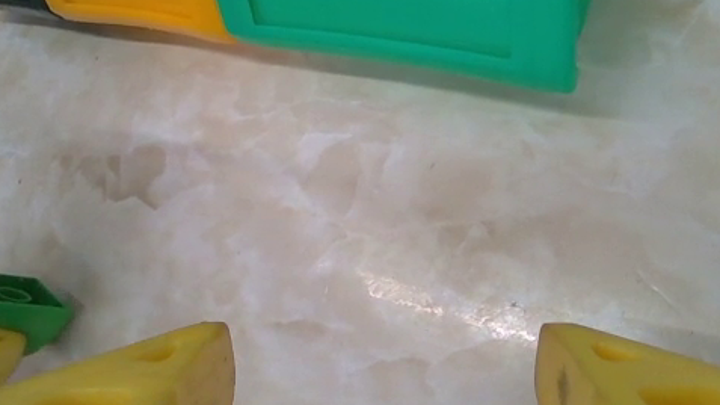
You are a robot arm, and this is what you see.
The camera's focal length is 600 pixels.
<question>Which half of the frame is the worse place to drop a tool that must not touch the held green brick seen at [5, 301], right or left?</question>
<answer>left</answer>
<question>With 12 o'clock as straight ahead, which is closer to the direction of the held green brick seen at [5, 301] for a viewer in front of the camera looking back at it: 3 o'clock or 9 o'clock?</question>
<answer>3 o'clock</answer>
